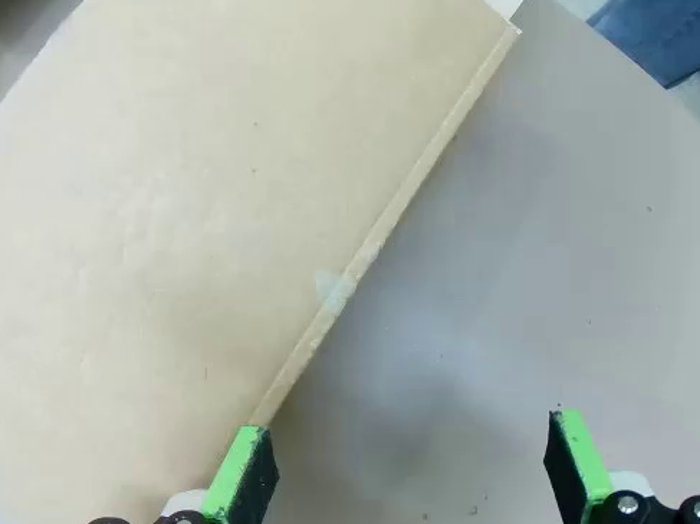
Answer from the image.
> Which is nearest the camera out of point (x=109, y=142) and point (x=677, y=246)?
a) point (x=109, y=142)
b) point (x=677, y=246)
a
> Is the camera more than 20 cm away from point (x=206, y=68)?
a) No
b) Yes
a
> Which is nearest the camera out of point (x=316, y=145) and point (x=579, y=177)?
a) point (x=579, y=177)
b) point (x=316, y=145)
b
